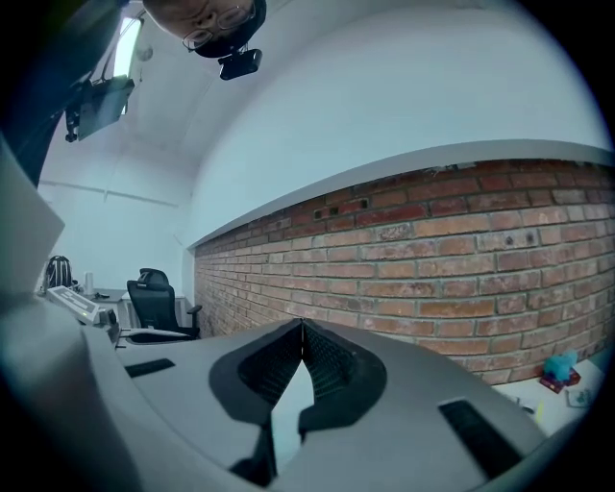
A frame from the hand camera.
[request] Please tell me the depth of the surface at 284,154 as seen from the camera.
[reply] 22.1 inches.
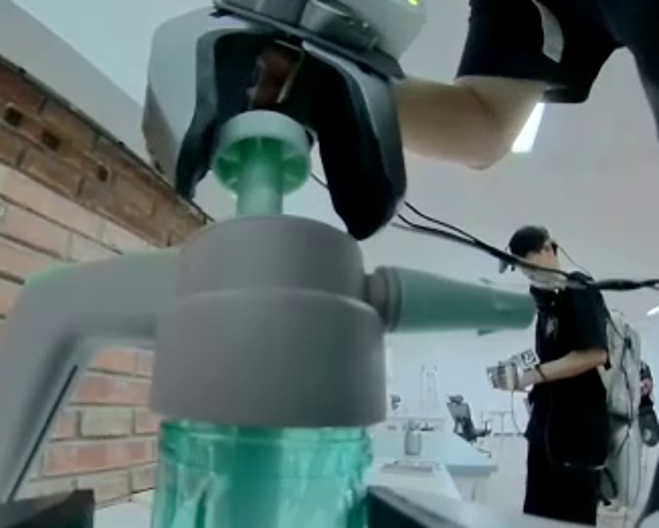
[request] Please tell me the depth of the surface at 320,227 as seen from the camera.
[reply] 3.2 inches.
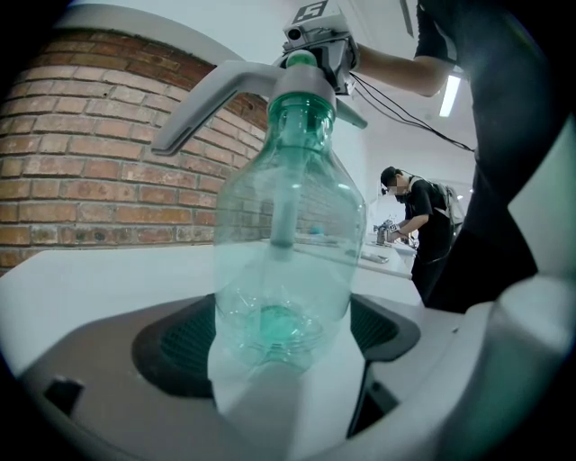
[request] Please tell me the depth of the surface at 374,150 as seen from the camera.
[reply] 101.6 inches.
